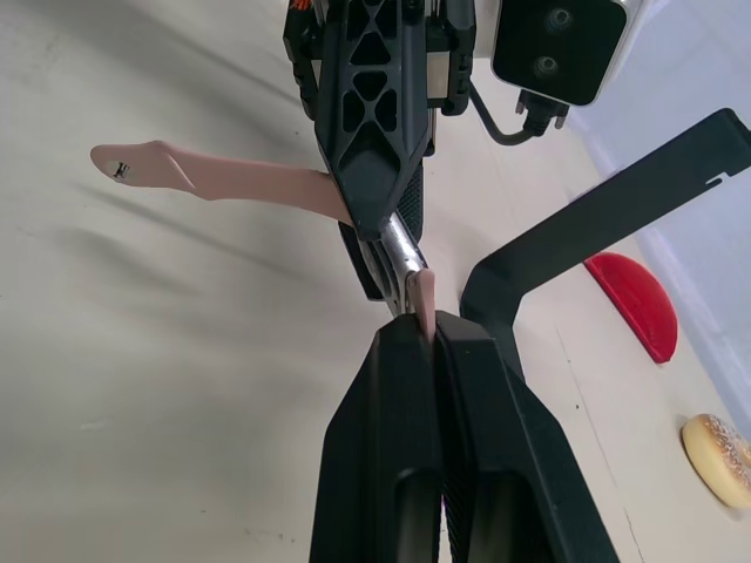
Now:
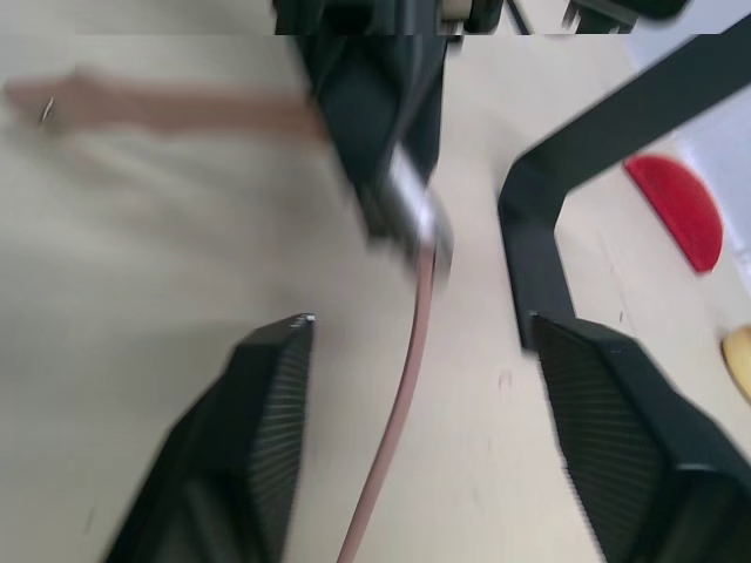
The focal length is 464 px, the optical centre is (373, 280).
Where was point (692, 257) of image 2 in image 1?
[651, 348]
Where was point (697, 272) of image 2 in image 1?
[657, 363]
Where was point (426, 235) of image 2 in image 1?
moved
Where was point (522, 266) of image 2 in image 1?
hidden
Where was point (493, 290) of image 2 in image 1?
hidden
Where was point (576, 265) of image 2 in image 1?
[534, 358]
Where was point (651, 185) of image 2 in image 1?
[610, 281]
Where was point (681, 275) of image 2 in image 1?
[642, 365]
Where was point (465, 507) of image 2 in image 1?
out of view
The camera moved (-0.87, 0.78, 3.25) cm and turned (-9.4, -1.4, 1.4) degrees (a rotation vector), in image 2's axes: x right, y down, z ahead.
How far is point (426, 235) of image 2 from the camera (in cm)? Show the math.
In image 1: it moved, so can't triangulate
Estimated depth ≈ 9.2 cm
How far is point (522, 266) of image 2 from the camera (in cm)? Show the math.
In image 1: hidden, so can't triangulate
Estimated depth ≈ 25.4 cm
